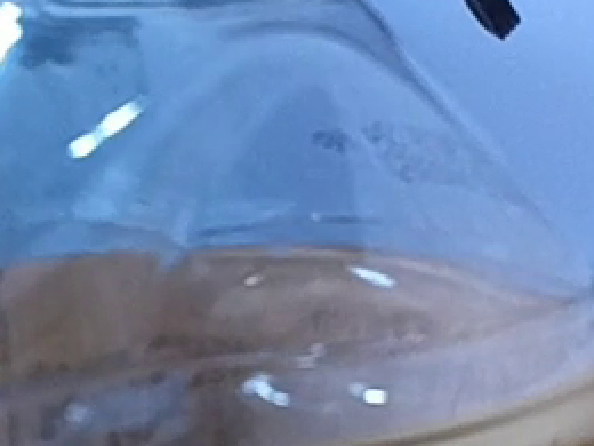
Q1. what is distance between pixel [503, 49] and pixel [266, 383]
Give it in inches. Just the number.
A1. 24.0

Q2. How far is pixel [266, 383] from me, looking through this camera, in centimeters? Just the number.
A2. 5.3

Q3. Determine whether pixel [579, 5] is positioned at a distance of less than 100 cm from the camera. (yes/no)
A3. yes

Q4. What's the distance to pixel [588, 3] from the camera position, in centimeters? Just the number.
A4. 59.2

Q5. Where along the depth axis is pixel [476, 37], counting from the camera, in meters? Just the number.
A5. 0.617

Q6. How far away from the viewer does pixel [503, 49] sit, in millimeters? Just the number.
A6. 617

